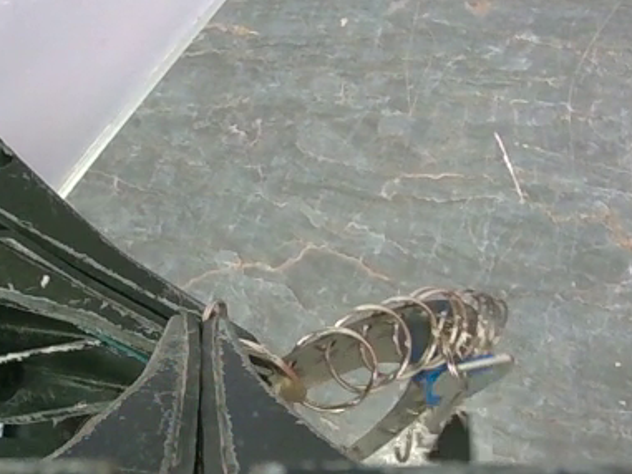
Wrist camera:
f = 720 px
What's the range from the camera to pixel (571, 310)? about 53.4 cm
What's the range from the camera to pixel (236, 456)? about 7.8 cm
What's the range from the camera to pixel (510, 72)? about 63.4 cm
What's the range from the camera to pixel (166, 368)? about 10.9 cm
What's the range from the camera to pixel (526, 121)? about 60.9 cm
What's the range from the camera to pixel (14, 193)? about 15.6 cm
